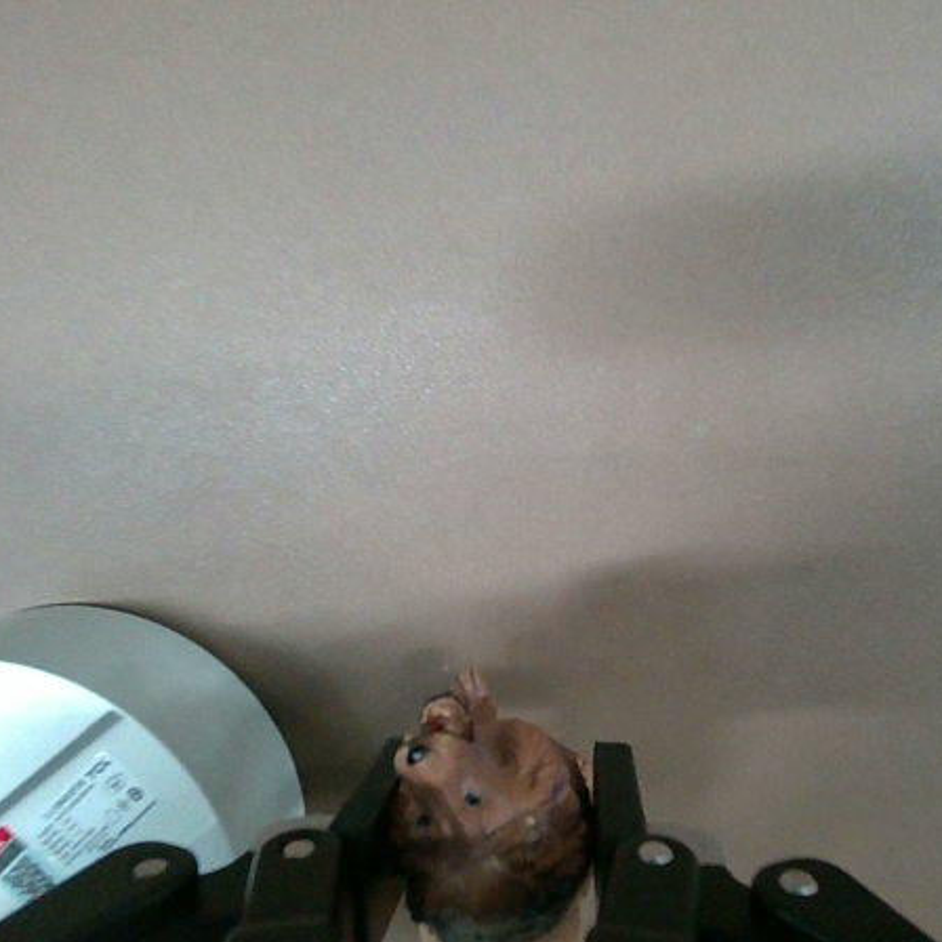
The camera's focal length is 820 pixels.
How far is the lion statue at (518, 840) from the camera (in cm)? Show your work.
Real size ~ 3.1 cm
Endpoints: (392, 840), (589, 840)
Size in pixels = 589 - 392 = 197 px
Depth = focal length * real size / size in pixels = 820 * 3.1 / 197 = 12.9 cm
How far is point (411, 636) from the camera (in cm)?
20.8
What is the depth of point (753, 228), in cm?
18.0
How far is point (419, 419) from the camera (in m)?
0.196
